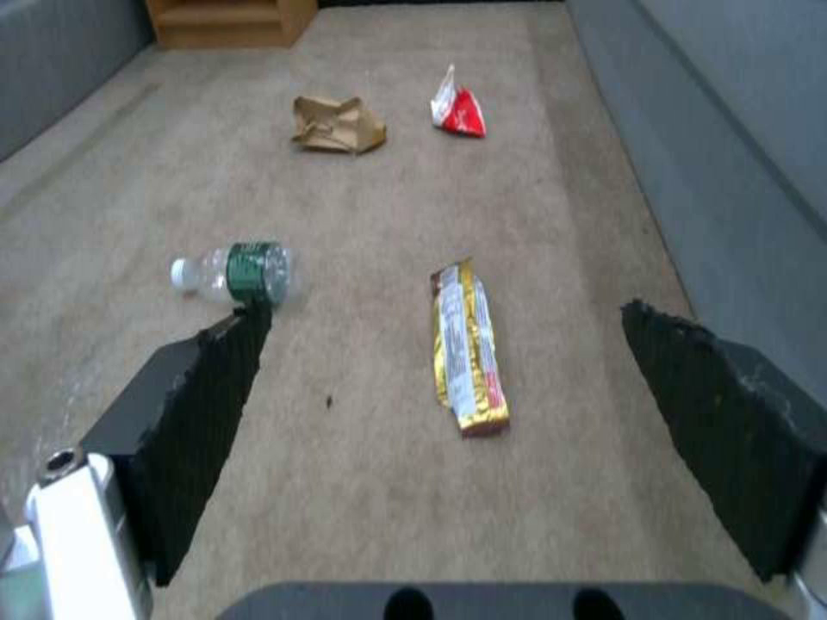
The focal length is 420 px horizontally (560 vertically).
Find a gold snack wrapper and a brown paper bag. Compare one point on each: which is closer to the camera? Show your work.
Gold snack wrapper: at (466, 375), depth ≈ 45.1 cm
Brown paper bag: at (328, 126), depth ≈ 79.3 cm
Comparison: 45.1 < 79.3
Closer: gold snack wrapper
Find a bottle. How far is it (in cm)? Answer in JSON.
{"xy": [242, 272], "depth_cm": 52.4}
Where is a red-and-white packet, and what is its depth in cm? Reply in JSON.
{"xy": [455, 108], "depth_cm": 83.0}
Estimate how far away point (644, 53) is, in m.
0.646
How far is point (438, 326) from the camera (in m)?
0.507
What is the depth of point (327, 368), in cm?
49.5
